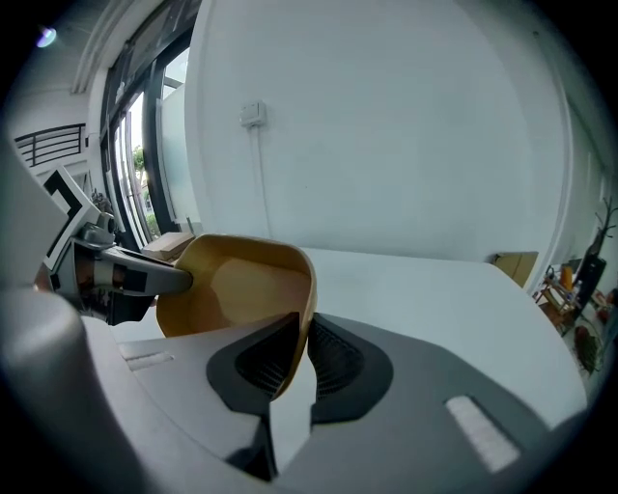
Estimate the distance from the camera to the point at [301, 202]. [inches] -> 19.8 inches
In the actual world, the point at [217, 190] is how far from the point at [342, 276] (inches)? -> 23.6 inches
Give an estimate of the distance between the point at [187, 142] and the point at [374, 153]. [inches] -> 29.7 inches
For this image, is the camera closer to the point at [309, 153] or not, when compared with the point at [342, 276]? -> nope
Need depth of the point at [187, 142] from the camera. [inches] -> 17.9 inches
Which is further off, the point at [374, 153] or the point at [217, 190]? -> the point at [217, 190]
Would you say the point at [313, 251] lies more than 10 inches from where the camera is? -> yep
